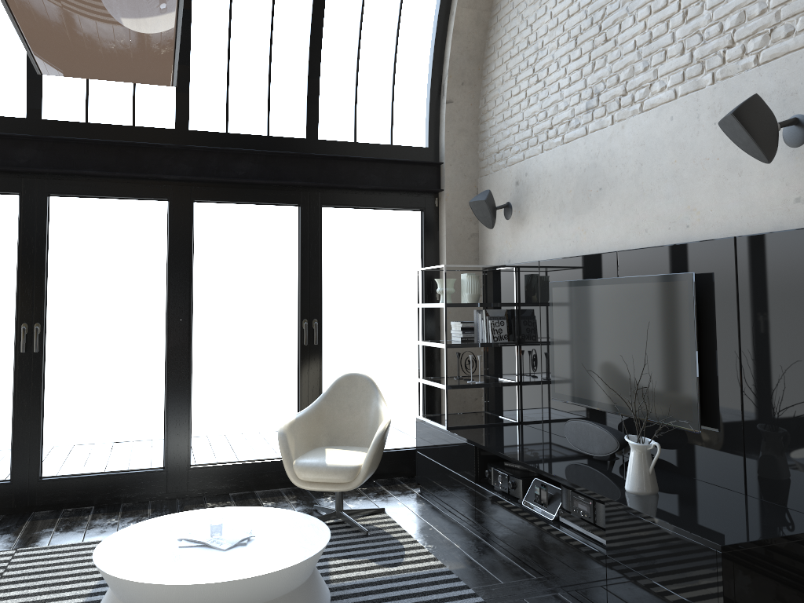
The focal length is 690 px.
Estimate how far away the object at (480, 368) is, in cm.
507.8
